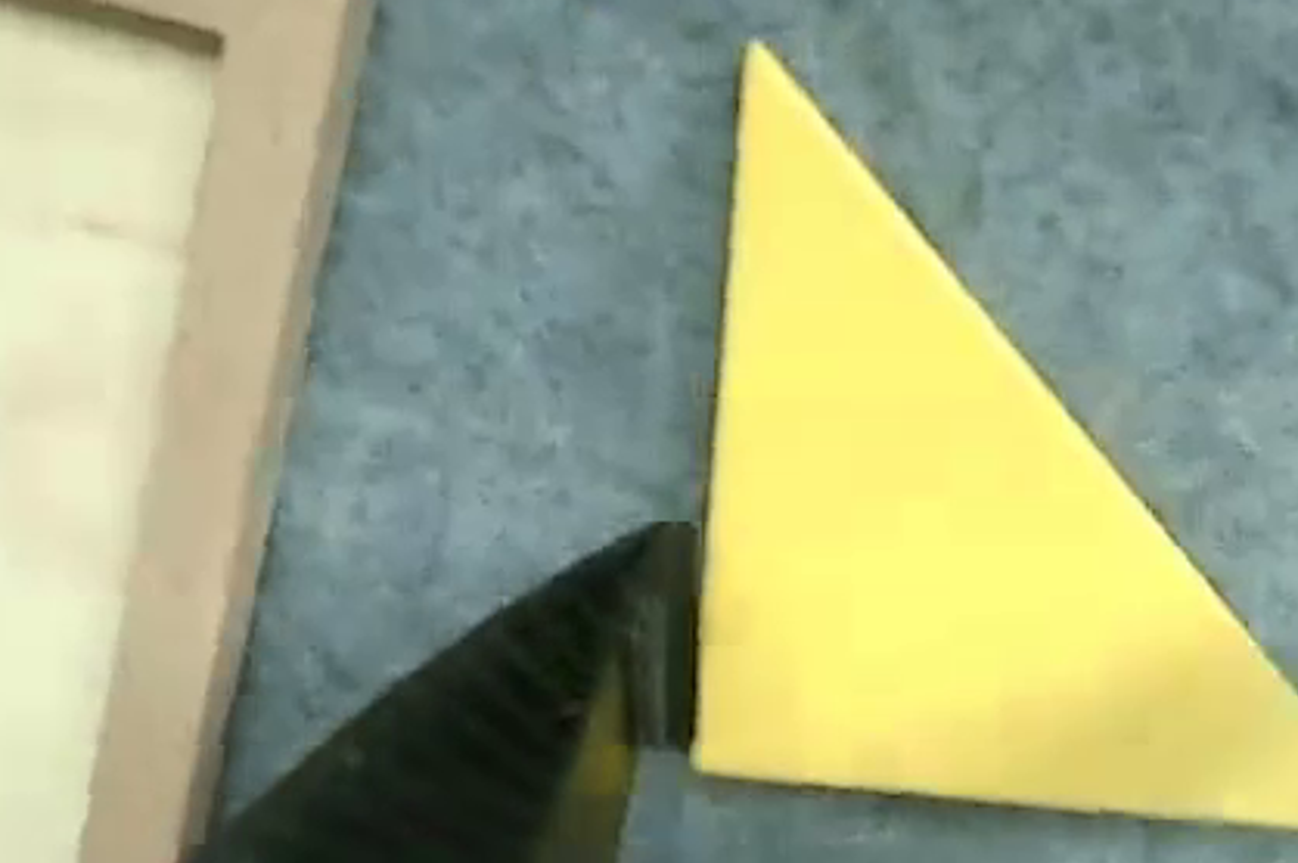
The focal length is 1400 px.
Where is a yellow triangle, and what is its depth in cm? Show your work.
Position in the image: (923, 516)
Opposite edges: (694, 752), (1081, 432)
Span in the image = √((1081 - 694)² + (752 - 432)²) = 502 px
Real span ≈ 4.8 cm
Distance from the camera = focal length × real span / span in the image = 1400 × 4.8 / 502 = 13.4 cm
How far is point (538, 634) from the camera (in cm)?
10.7
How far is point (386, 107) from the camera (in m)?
0.131
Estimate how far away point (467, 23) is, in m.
0.129
